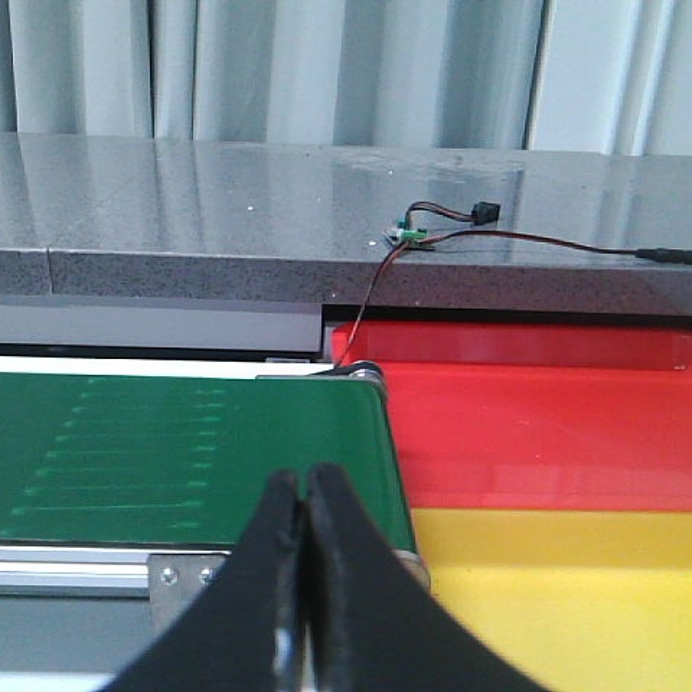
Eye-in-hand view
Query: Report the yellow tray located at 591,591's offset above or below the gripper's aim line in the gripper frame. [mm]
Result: down 181 mm
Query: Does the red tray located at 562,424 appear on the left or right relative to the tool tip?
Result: right
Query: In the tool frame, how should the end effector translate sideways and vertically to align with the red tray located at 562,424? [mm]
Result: right 186 mm / down 175 mm
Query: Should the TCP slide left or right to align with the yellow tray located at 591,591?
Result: right
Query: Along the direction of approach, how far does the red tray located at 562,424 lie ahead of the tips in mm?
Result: 364 mm
